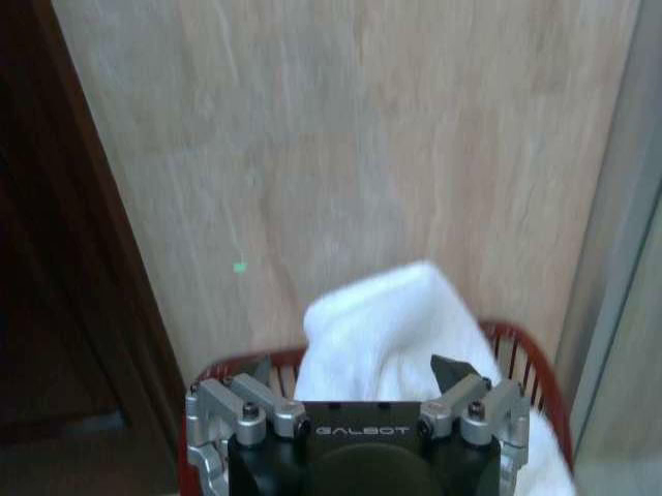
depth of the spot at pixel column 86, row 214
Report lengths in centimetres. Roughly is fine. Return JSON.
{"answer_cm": 32}
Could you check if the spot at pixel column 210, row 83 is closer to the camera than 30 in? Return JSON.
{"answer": true}
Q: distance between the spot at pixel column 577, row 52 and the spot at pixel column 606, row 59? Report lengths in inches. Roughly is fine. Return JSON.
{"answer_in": 1}
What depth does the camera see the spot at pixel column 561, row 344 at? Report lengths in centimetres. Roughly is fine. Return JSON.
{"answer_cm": 42}
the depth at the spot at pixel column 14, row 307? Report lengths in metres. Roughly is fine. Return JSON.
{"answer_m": 0.51}
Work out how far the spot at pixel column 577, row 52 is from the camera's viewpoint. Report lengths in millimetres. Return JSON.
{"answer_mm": 302}
